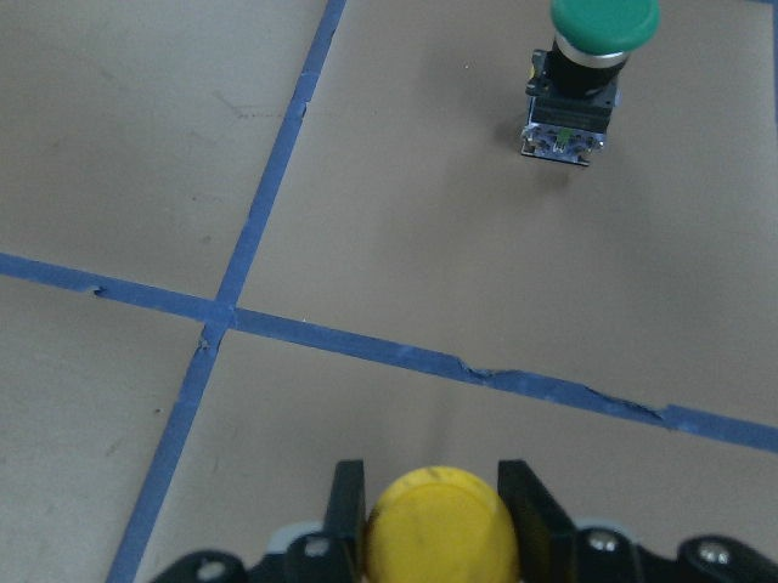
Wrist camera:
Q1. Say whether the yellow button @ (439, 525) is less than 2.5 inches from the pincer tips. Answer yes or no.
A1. Yes.

